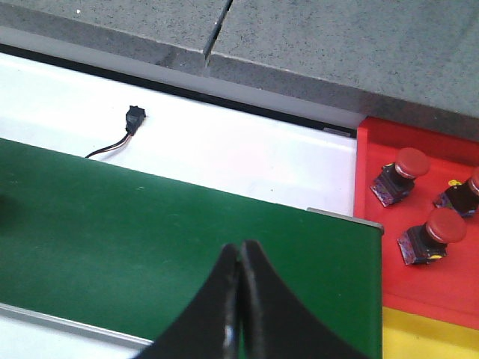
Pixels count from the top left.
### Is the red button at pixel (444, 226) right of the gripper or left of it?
right

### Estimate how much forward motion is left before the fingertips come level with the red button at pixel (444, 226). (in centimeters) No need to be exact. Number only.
22

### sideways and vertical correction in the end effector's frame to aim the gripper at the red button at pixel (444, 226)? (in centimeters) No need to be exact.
right by 20 and down by 11

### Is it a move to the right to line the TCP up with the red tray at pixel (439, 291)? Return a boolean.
True

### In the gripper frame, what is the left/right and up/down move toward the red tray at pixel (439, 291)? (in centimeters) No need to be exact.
right by 22 and down by 19

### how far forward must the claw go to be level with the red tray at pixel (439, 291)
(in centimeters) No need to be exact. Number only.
23

